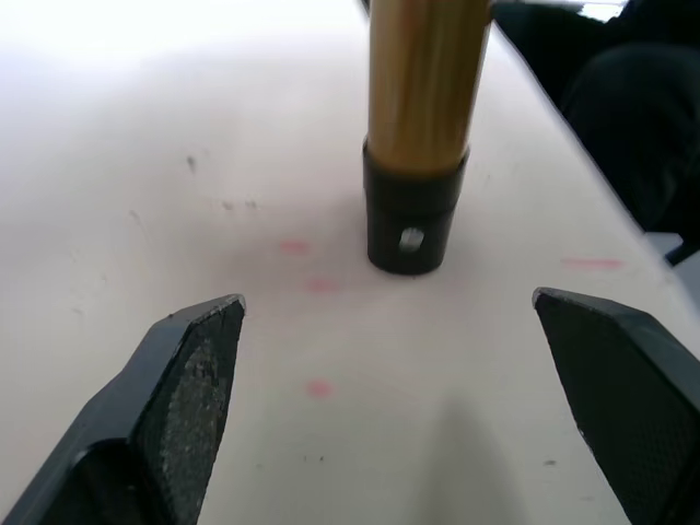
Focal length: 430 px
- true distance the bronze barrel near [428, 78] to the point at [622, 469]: 8.8 centimeters
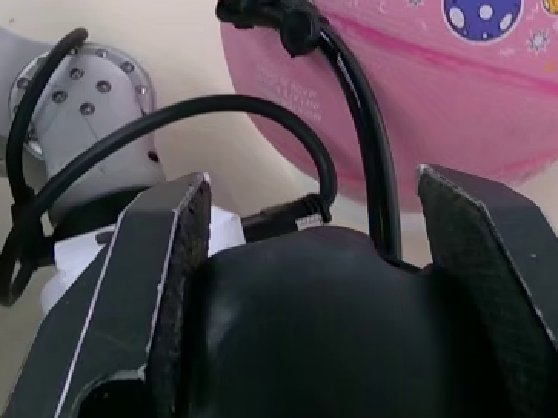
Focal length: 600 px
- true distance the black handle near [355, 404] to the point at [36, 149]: 20.2 centimeters
